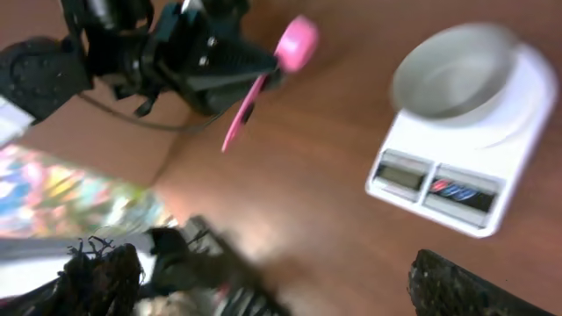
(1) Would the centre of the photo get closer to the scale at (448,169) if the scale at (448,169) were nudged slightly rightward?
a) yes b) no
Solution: b
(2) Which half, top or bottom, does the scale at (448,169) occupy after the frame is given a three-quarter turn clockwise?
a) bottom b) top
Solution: b
